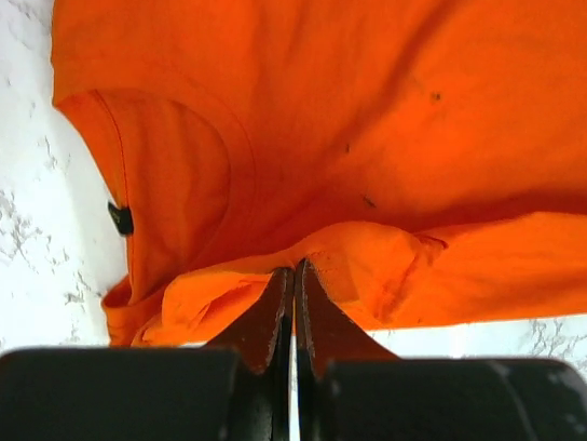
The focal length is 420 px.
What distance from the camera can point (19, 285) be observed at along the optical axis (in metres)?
0.281

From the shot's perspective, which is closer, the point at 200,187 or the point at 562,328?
the point at 200,187

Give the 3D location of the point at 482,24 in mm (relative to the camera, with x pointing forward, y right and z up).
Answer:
(247, 113, 116)

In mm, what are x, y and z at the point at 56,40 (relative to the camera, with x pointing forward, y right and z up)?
(218, -123, 93)

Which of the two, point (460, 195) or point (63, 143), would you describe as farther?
point (460, 195)

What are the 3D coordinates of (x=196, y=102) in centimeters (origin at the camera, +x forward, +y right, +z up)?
(23.9, -5.4, 6.7)

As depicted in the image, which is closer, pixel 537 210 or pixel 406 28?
pixel 406 28

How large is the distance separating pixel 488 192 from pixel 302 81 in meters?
0.155

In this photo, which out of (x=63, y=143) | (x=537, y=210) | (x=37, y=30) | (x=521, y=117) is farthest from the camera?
(x=537, y=210)

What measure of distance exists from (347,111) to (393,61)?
0.039 m

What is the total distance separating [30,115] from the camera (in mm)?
238

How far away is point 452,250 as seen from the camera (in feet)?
0.925

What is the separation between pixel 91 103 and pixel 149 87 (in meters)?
0.036

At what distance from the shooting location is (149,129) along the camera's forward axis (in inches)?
9.59

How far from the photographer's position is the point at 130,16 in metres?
0.217

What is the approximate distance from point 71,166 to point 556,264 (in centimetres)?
33.7

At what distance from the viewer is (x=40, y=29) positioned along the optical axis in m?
0.221

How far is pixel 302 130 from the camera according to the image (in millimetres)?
258

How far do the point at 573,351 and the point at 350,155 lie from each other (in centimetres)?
30.0

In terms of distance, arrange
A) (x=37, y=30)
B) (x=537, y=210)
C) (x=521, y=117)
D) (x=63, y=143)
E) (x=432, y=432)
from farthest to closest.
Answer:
1. (x=537, y=210)
2. (x=521, y=117)
3. (x=63, y=143)
4. (x=37, y=30)
5. (x=432, y=432)

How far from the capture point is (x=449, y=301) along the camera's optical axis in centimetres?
31.2

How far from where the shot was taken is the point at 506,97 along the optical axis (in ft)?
0.883

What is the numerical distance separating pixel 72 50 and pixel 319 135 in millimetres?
142
